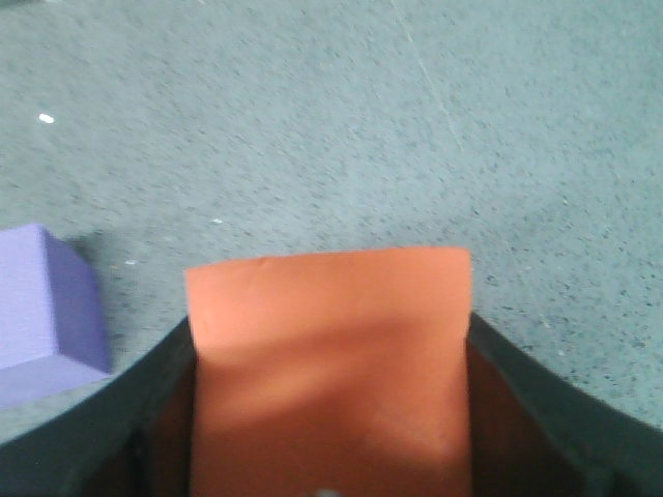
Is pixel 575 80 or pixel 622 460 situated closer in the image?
pixel 622 460

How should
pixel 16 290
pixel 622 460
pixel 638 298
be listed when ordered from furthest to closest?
1. pixel 638 298
2. pixel 16 290
3. pixel 622 460

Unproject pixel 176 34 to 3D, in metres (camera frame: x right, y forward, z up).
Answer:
(-0.107, 0.352, 0.131)

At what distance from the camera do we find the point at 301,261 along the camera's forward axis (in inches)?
3.90

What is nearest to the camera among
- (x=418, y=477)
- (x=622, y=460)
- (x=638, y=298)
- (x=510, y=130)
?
(x=622, y=460)

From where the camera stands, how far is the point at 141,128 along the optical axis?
1.046 ft

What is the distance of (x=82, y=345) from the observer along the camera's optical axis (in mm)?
230

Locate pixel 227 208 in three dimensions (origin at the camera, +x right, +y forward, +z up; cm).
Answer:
(-6.1, 29.7, 1.0)

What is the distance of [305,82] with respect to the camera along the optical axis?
33.7cm

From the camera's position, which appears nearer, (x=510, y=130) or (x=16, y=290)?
(x=16, y=290)

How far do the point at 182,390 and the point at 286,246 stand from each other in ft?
0.657

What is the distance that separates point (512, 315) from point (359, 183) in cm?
11.3

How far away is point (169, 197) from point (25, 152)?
3.72 inches

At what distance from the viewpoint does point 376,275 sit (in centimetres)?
10.0

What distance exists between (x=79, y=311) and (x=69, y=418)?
0.605 ft

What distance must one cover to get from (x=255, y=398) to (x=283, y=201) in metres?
0.212

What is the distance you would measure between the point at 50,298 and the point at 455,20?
1.013ft

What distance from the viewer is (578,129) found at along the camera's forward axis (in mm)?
325

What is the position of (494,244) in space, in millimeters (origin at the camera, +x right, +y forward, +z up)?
(93, 291, -11)

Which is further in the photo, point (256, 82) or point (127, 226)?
point (256, 82)

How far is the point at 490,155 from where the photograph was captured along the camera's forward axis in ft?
1.038

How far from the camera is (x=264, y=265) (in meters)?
0.099

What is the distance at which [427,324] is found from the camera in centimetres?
9.9
